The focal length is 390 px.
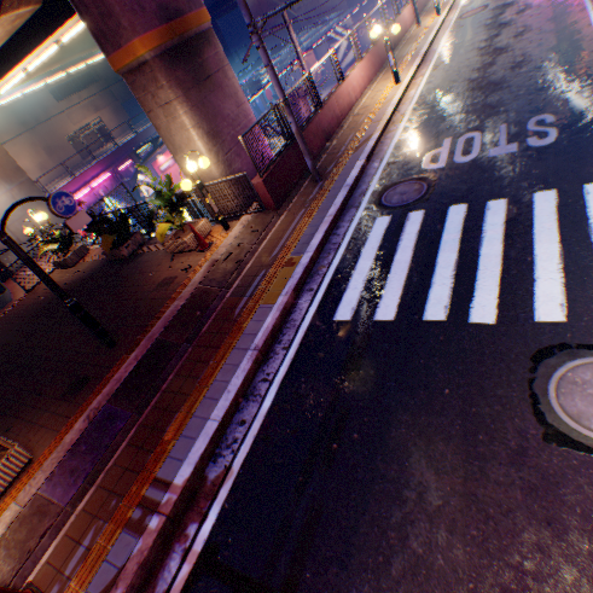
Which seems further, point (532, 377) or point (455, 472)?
point (532, 377)

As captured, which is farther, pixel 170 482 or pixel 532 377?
pixel 170 482

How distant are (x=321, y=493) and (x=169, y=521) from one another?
210 cm

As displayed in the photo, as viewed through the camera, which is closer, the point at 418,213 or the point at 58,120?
the point at 418,213

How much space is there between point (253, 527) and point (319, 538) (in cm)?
88

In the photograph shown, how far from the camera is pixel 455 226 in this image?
7373mm

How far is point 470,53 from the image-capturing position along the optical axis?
14.8 m

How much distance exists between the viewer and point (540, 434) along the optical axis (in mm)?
4208

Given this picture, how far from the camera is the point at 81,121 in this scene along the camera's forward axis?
49633 mm

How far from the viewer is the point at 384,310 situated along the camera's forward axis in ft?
21.4

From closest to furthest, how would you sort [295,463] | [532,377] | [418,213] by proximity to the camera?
1. [532,377]
2. [295,463]
3. [418,213]

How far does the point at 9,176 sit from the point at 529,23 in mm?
26282

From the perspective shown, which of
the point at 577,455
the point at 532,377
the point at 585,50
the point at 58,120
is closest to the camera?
the point at 577,455

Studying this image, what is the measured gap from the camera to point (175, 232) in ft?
37.0

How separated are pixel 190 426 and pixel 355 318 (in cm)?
321

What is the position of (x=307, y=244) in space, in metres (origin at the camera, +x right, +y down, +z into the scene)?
(0.24, -1.20, 8.78)

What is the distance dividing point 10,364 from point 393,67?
738 inches

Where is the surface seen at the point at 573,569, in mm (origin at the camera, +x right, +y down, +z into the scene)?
(2302, 2270, 3373)

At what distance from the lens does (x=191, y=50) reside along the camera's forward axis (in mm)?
10365

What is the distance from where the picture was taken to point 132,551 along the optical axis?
16.2ft

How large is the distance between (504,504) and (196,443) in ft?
13.1

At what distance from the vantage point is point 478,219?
725 cm

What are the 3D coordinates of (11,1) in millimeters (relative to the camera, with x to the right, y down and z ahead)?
(-7123, -7367, 9203)
